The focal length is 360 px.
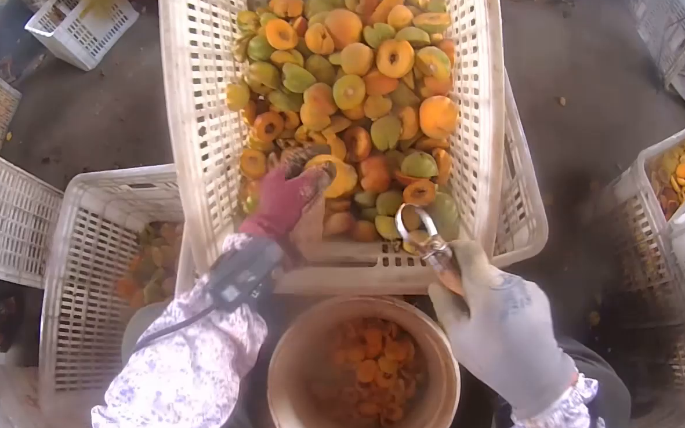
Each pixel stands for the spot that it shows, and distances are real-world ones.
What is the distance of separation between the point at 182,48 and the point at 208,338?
1.010 feet

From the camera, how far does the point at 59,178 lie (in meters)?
0.961

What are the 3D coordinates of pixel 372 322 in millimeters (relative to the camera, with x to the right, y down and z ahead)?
(55, 193, 617)

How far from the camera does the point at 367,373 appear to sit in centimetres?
58.8

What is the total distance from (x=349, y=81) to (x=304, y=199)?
0.622 feet

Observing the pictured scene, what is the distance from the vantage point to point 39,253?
2.291 ft

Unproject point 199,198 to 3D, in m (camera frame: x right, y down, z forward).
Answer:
(-0.171, -0.020, 0.405)

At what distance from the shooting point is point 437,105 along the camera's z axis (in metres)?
0.434

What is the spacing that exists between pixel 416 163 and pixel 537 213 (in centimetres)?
18.6

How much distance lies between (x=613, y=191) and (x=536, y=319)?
0.516 m

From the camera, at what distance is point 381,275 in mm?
609

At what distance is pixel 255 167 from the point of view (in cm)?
53.7

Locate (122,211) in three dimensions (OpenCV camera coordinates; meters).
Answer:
(-0.513, -0.009, 0.725)

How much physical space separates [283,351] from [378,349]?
19.9 centimetres

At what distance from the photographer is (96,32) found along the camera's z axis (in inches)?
39.95

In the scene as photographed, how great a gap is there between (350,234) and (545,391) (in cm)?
35.7

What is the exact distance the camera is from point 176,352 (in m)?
0.257

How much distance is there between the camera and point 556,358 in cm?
19.8
